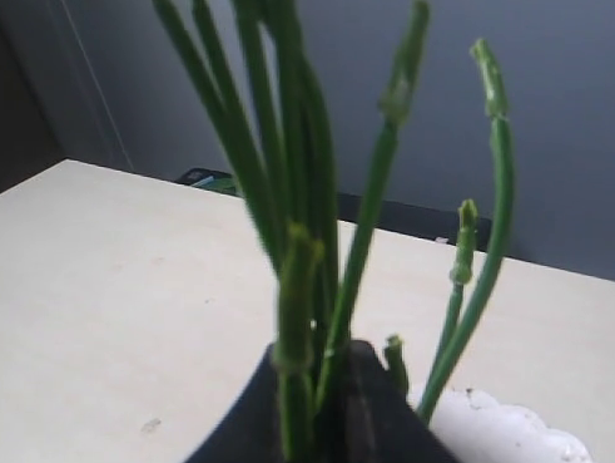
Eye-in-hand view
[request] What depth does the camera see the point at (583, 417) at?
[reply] Approximately 35.9 centimetres
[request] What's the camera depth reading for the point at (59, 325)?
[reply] Approximately 53.3 centimetres
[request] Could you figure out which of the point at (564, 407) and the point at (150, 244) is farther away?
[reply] The point at (150, 244)
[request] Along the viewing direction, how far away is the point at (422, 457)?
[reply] Approximately 8.0 centimetres
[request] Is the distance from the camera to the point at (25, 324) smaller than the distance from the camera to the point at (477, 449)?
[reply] No
